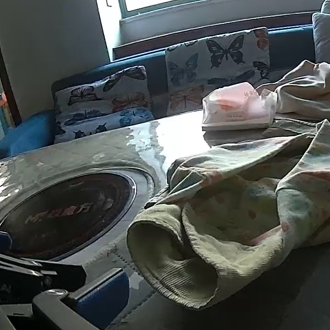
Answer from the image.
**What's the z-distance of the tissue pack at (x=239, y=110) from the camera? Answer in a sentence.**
I'd estimate 55.8 centimetres.

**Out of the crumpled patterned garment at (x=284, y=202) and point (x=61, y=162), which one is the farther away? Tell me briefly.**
Point (x=61, y=162).

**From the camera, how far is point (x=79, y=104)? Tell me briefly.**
Estimated at 205.6 centimetres.

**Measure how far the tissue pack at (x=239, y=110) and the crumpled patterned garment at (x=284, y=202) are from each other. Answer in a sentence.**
I'd say 31.7 centimetres.

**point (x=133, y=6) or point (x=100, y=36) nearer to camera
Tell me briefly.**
Closer: point (x=100, y=36)

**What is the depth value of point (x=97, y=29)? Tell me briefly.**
Around 213.4 centimetres.

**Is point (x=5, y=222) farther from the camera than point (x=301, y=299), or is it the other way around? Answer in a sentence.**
That's point (x=5, y=222).

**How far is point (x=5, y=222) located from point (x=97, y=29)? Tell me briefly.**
191.3 centimetres

